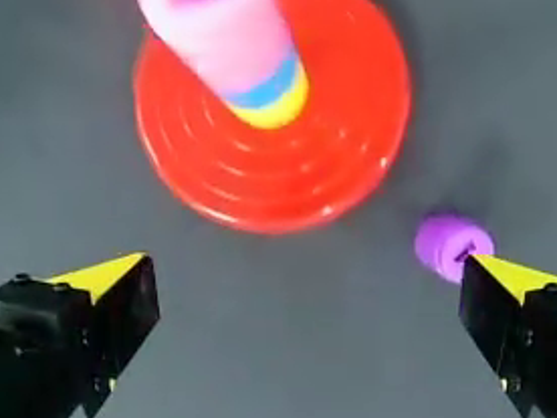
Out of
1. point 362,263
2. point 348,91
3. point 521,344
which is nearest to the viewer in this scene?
point 521,344

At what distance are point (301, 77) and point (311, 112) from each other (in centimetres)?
2.8

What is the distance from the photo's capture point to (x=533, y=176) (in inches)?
9.87

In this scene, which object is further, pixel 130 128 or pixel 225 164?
pixel 130 128

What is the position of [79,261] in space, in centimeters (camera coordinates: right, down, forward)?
(-14.3, 4.4, 28.6)

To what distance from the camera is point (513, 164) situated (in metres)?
0.252

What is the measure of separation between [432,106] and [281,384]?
0.693 feet

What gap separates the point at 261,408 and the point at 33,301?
24.0 centimetres

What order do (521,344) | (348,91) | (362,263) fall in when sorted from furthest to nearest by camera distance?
1. (362,263)
2. (348,91)
3. (521,344)

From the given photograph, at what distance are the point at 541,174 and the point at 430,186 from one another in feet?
0.268

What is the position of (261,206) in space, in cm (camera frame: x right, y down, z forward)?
(-1.0, -0.1, 24.4)

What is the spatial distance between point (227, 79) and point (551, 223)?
0.775ft

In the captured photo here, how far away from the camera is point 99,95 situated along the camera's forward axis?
0.277 meters

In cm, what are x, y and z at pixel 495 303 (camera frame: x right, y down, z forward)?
(5.0, 2.5, 9.1)

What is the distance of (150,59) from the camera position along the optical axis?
24.8 centimetres

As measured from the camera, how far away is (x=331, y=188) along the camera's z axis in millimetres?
240

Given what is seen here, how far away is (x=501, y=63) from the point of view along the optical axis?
0.812 feet

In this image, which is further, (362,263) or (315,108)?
(362,263)

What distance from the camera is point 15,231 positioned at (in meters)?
0.292

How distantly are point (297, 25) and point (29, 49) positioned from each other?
8.60 inches

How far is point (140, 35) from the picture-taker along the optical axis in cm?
27.1

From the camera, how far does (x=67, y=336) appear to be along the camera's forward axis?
0.237 ft

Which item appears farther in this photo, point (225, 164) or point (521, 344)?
point (225, 164)
